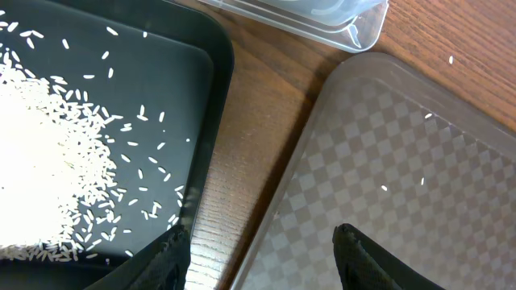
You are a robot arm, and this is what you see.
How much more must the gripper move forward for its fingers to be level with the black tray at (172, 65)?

Close to 11.4 centimetres.

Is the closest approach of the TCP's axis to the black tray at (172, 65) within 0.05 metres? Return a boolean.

False

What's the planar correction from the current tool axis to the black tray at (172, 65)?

Shift 5.9 centimetres left and 4.2 centimetres up.

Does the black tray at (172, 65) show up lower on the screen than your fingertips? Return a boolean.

False.

